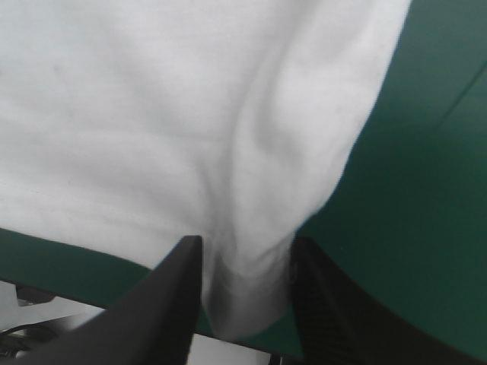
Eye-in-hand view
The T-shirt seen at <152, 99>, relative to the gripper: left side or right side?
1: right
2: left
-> 2
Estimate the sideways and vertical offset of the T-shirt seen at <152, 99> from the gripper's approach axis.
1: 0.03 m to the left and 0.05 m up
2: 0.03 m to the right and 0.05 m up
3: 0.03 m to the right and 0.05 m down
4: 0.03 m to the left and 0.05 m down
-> 1
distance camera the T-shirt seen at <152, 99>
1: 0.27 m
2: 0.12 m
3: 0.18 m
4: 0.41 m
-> 2
